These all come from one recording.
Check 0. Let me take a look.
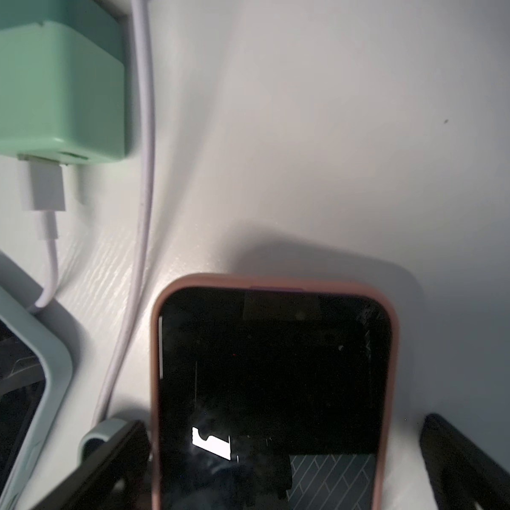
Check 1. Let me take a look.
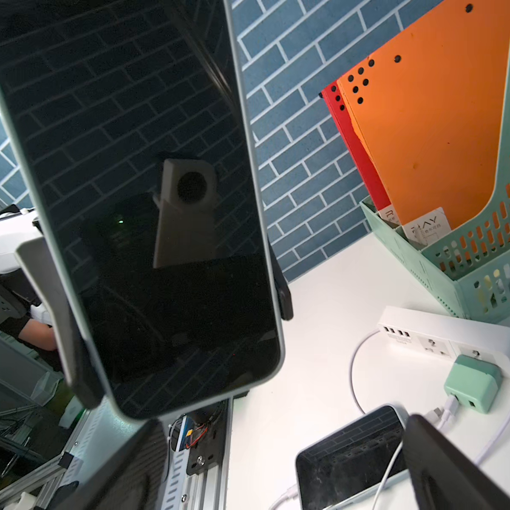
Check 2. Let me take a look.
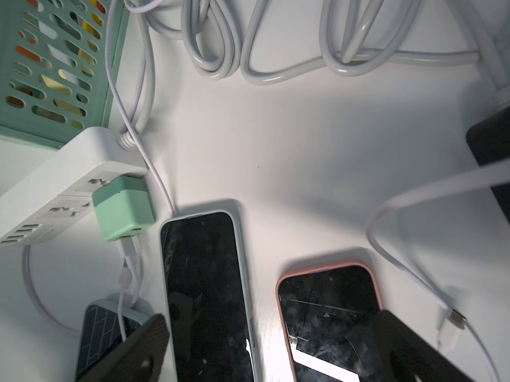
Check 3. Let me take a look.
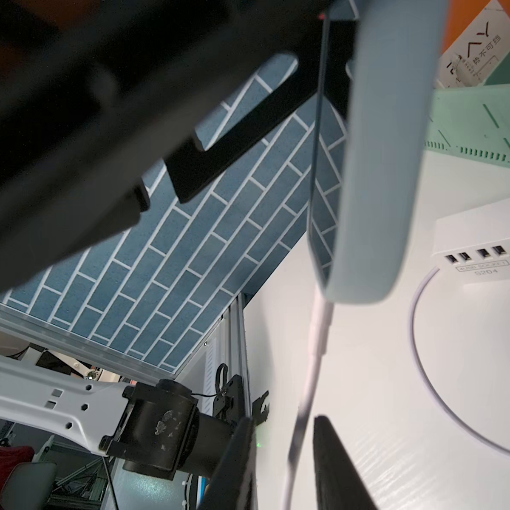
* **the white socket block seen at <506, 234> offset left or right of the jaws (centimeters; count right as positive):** +14.7
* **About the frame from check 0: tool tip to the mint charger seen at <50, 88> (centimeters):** 11.7
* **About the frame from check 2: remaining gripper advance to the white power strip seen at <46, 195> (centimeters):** 9.8
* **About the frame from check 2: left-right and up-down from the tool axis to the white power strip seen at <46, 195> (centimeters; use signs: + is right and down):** [-18.5, -0.8]
